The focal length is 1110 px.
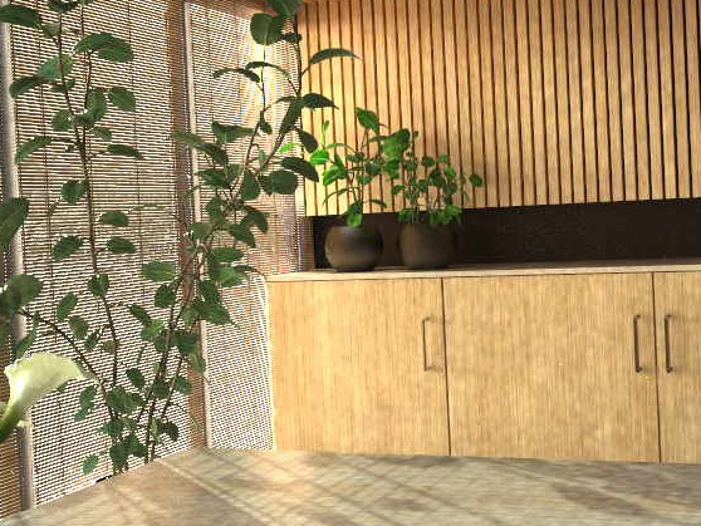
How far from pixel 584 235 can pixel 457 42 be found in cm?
147

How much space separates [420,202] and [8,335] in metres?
3.01

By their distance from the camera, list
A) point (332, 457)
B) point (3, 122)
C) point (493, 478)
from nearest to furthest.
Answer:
point (493, 478), point (332, 457), point (3, 122)

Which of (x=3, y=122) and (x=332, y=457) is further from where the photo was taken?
(x=3, y=122)

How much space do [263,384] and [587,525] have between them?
474 centimetres

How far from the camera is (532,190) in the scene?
6.91 m

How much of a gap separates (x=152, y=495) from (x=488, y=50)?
4.72m

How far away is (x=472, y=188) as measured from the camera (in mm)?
7086

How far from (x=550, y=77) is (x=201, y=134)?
7.10 feet

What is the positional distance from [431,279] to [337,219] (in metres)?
1.32

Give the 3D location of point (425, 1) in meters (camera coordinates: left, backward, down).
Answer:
(-0.48, -7.13, -1.68)

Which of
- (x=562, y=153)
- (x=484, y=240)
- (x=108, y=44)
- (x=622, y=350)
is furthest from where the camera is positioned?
(x=484, y=240)

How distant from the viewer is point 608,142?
22.1ft

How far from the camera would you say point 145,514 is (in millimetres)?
2712

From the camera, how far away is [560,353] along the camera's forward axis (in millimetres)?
6276

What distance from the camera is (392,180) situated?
7329 millimetres

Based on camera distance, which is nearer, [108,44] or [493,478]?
[493,478]

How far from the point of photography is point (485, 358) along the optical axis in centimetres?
647

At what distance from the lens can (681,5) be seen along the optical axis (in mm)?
6467

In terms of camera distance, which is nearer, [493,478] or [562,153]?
[493,478]

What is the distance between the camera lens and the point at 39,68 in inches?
199

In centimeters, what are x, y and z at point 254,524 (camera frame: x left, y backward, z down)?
(22, -256, 59)

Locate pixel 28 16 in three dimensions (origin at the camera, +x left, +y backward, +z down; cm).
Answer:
(126, -445, -96)
